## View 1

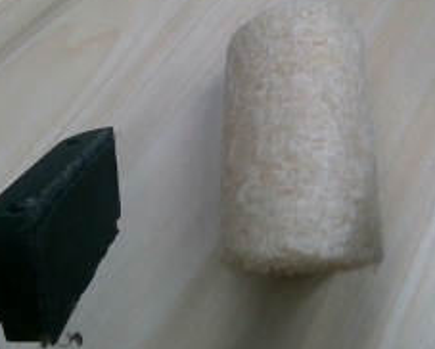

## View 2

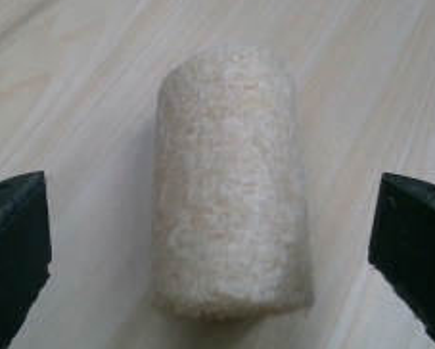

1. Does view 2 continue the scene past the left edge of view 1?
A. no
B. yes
A.
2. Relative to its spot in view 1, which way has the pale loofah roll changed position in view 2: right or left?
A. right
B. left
B.
